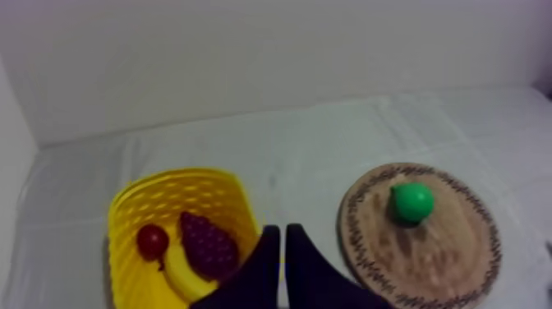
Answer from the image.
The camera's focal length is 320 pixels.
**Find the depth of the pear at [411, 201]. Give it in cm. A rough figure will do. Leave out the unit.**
51

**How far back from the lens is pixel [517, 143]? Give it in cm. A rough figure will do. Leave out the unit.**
64

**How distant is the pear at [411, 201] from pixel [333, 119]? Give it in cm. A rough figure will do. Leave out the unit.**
29

